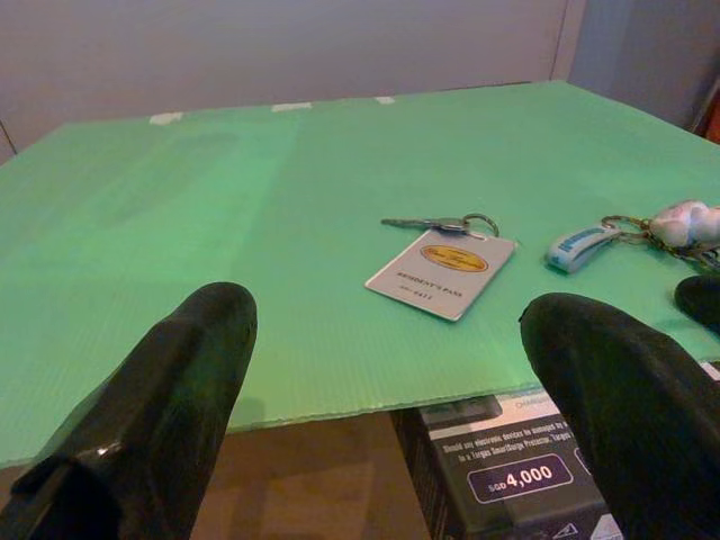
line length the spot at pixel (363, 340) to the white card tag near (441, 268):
67 mm
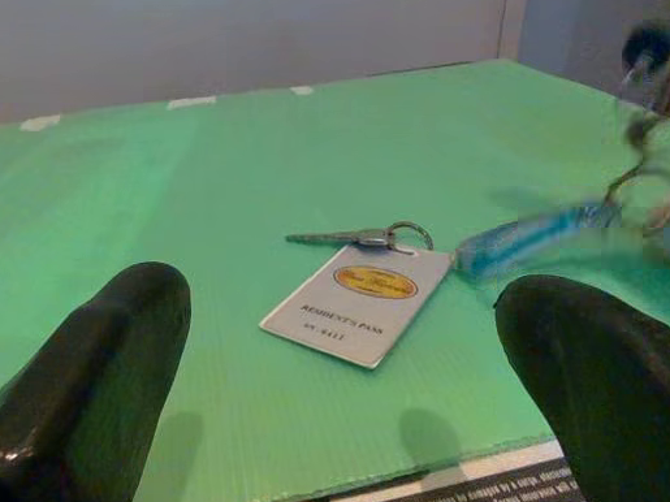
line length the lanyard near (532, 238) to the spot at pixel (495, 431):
98 mm
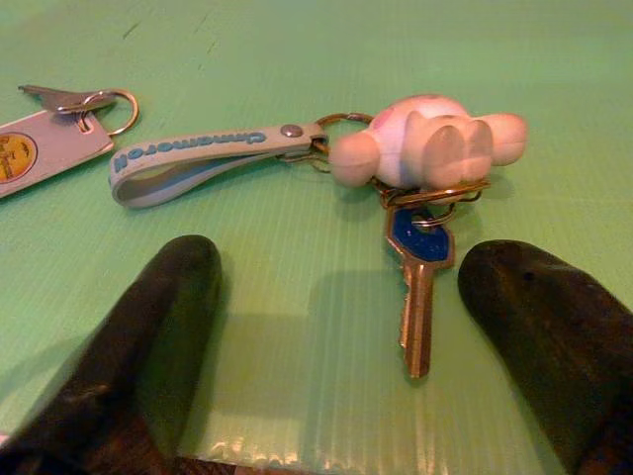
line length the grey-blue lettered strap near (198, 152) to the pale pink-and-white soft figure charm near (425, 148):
64 mm
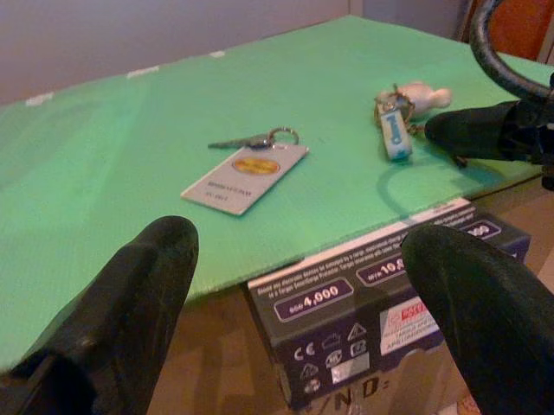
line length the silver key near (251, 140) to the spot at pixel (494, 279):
224 mm
